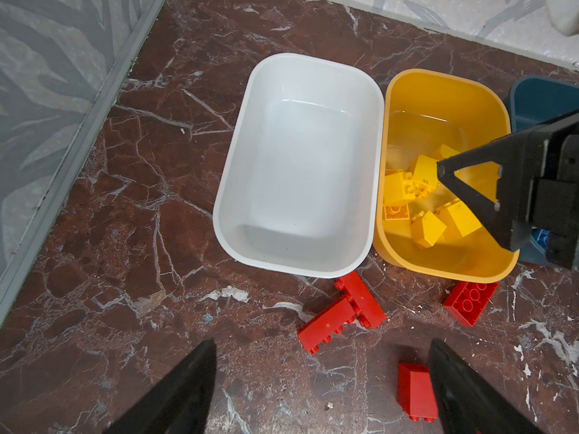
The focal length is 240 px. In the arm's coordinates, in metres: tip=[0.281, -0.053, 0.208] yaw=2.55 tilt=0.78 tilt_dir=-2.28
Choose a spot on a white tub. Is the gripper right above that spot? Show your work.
White tub: at (295, 204)
Where the gripper would land: (300, 318)
Error right in the image: about -0.009 m
Error up in the image: about 0.130 m
Image right, in the arm's axes = (cos(yaw), sin(yaw)) = (cos(2.55), sin(2.55)) = (-0.830, 0.558)
Image up, in the arm's axes = (-sin(yaw), cos(yaw)) = (-0.558, -0.830)
Move = error right * image right + error up * image up = -0.009 * (-0.830, 0.558) + 0.130 * (-0.558, -0.830) = (-0.065, -0.113) m
New position = tip + move = (0.281, -0.053) + (-0.065, -0.113) = (0.216, -0.166) m
Distance to move = sqrt((-0.065)^2 + (-0.113)^2) = 0.130 m
Lined up (within 0.02 m)? 0.130 >= 0.02, so no
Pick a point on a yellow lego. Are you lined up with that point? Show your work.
Yellow lego: at (428, 228)
Where the gripper would land: (300, 318)
Error right in the image: about 0.151 m
Error up in the image: about 0.095 m
Image right, in the arm's axes = (cos(yaw), sin(yaw)) = (cos(2.55), sin(2.55)) = (-0.830, 0.558)
Image up, in the arm's axes = (-sin(yaw), cos(yaw)) = (-0.558, -0.830)
Move = error right * image right + error up * image up = 0.151 * (-0.830, 0.558) + 0.095 * (-0.558, -0.830) = (-0.178, 0.005) m
New position = tip + move = (0.281, -0.053) + (-0.178, 0.005) = (0.103, -0.048) m
Distance to move = sqrt((-0.178)^2 + 0.005^2) = 0.178 m
Lined up (within 0.02 m)? 0.178 >= 0.02, so no
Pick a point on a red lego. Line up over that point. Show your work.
Red lego: at (466, 302)
Where the gripper would land: (300, 318)
Error right in the image: about 0.200 m
Error up in the image: about 0.015 m
Image right, in the arm's axes = (cos(yaw), sin(yaw)) = (cos(2.55), sin(2.55)) = (-0.830, 0.558)
Image up, in the arm's axes = (-sin(yaw), cos(yaw)) = (-0.558, -0.830)
Move = error right * image right + error up * image up = 0.200 * (-0.830, 0.558) + 0.015 * (-0.558, -0.830) = (-0.174, 0.099) m
New position = tip + move = (0.281, -0.053) + (-0.174, 0.099) = (0.107, 0.046) m
Distance to move = sqrt((-0.174)^2 + 0.099^2) = 0.200 m
Lined up already (within 0.02 m)? 0.200 >= 0.02, so no
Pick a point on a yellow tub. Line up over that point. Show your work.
Yellow tub: at (442, 109)
Where the gripper would land: (300, 318)
Error right in the image: about 0.203 m
Error up in the image: about 0.268 m
Image right, in the arm's axes = (cos(yaw), sin(yaw)) = (cos(2.55), sin(2.55)) = (-0.830, 0.558)
Image up, in the arm's axes = (-sin(yaw), cos(yaw)) = (-0.558, -0.830)
Move = error right * image right + error up * image up = 0.203 * (-0.830, 0.558) + 0.268 * (-0.558, -0.830) = (-0.318, -0.109) m
New position = tip + move = (0.281, -0.053) + (-0.318, -0.109) = (-0.037, -0.162) m
Distance to move = sqrt((-0.318)^2 + (-0.109)^2) = 0.336 m
Lined up already (within 0.02 m)? 0.336 >= 0.02, so no
